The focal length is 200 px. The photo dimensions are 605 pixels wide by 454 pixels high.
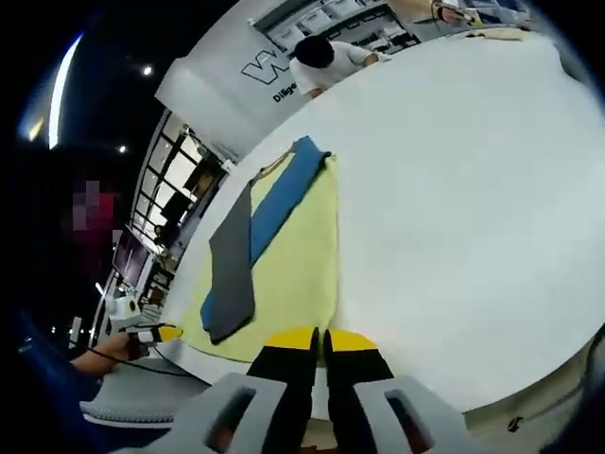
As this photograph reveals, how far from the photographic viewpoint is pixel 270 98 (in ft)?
7.793

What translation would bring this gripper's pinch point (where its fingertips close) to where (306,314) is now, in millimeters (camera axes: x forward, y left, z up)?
(18, 16, -7)

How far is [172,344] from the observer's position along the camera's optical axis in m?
0.334

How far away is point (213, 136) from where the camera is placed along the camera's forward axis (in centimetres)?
250.4

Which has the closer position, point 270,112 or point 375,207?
point 375,207

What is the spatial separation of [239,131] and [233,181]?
2.215 meters

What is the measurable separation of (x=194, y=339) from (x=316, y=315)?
264 mm

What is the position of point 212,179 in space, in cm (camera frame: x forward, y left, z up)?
(263.1, 149.7, 82.1)

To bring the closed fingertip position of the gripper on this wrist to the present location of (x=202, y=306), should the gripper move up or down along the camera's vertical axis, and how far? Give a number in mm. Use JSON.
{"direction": "down", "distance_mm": 72}

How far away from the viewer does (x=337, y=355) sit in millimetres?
77

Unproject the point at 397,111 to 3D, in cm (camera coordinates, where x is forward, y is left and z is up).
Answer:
(24.5, -13.1, 19.0)

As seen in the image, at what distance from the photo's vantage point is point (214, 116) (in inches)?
91.33

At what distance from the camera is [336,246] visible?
17.0 centimetres

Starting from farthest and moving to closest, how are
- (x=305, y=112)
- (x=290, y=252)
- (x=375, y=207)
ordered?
1. (x=305, y=112)
2. (x=290, y=252)
3. (x=375, y=207)

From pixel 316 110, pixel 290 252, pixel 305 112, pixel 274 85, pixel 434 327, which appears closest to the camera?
pixel 434 327

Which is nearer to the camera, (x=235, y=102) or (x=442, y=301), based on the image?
(x=442, y=301)

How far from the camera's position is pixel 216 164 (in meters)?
2.670

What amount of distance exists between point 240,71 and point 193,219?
223.2cm

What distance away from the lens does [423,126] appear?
0.183 metres

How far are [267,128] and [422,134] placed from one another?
9.788 ft

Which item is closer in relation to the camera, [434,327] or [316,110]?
[434,327]

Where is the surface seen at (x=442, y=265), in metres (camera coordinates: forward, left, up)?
(0.099, -0.077, -0.018)

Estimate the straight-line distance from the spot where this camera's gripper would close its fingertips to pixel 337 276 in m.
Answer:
0.033

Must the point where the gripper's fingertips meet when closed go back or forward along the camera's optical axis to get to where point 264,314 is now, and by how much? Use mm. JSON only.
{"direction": "forward", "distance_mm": 52}

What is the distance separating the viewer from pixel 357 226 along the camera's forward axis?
0.550 feet

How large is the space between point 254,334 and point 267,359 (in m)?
0.116

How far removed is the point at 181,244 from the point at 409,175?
3129mm
